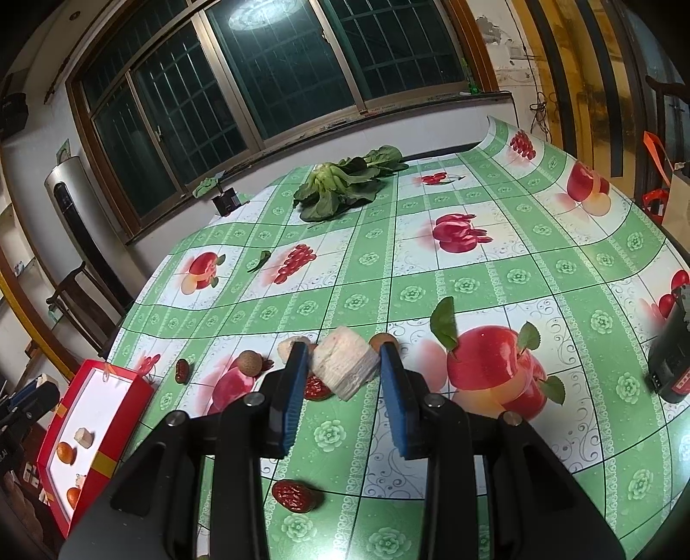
how far apart the spot at pixel (130, 393) and the spot at pixel (450, 129)
A: 2740 mm
B: 726 mm
C: 1410 mm
D: 5322 mm
Answer:
C
how far away is the spot at pixel (201, 444) from the camera in this shot
A: 33 mm
B: 111 mm
C: 60 mm
Answer:
C
The spot at pixel (130, 393) closer than the spot at pixel (156, 334)?
A: No
B: Yes
Answer:
B
how far between the spot at pixel (523, 199) and the spot at pixel (156, 334)
A: 867 mm
B: 569 mm
Answer:
B
how far apart the spot at pixel (396, 166) and the spot at pixel (503, 382)
A: 152 mm
B: 275 mm
C: 497 mm
Answer:
C
Range to the spot at pixel (396, 166)?
A: 519 mm
B: 1009 mm
Answer:
A
